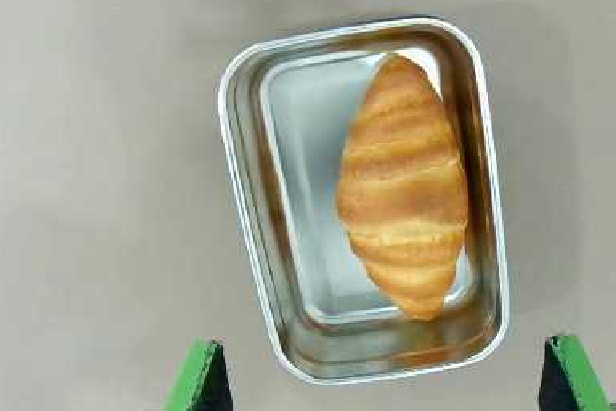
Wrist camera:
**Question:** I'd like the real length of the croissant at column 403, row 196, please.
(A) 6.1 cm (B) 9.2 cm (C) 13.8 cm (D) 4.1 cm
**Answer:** C

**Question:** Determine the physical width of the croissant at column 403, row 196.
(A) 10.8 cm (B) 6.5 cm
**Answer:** B

